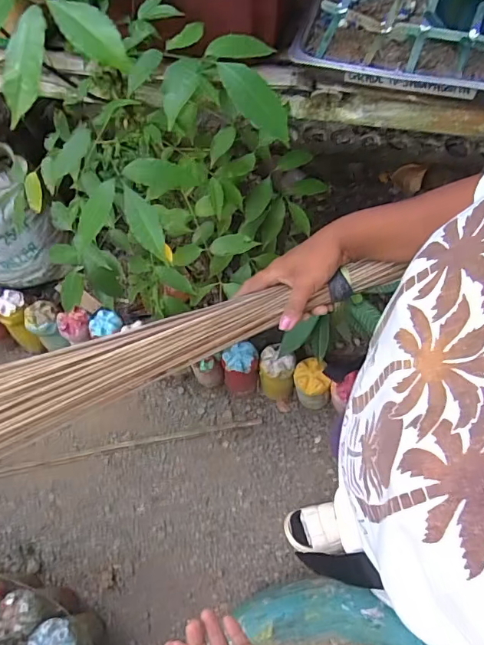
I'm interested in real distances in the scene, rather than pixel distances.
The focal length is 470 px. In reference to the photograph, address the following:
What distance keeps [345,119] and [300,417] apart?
774 millimetres

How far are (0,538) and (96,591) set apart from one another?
276mm

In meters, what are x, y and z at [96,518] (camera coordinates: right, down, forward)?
(-0.370, 0.503, 1.204)

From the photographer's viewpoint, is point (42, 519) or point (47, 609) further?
point (42, 519)

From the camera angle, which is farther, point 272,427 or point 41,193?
point 272,427

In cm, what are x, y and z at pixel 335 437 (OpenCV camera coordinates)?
(24.3, 29.7, 119.2)

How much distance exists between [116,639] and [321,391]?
2.367 feet

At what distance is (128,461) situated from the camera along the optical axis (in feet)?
4.108

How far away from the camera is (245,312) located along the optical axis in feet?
1.653

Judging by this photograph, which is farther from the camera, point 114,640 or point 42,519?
point 42,519

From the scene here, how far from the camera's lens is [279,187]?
76.7cm

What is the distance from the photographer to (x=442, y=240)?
0.289m

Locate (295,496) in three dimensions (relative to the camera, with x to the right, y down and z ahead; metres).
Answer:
(0.135, 0.431, 1.151)

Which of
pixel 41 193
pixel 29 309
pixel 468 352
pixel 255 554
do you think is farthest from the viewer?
pixel 29 309

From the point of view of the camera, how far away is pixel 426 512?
235 millimetres

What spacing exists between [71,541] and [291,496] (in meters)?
0.562

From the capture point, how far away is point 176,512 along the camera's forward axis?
1.174 meters

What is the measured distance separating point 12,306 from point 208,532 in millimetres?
766

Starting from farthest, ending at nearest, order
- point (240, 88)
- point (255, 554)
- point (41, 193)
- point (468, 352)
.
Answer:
1. point (255, 554)
2. point (41, 193)
3. point (240, 88)
4. point (468, 352)

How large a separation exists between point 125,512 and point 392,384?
1.053 metres

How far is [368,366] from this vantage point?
36.2 centimetres

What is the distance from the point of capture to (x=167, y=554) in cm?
113.4

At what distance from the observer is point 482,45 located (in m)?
0.550
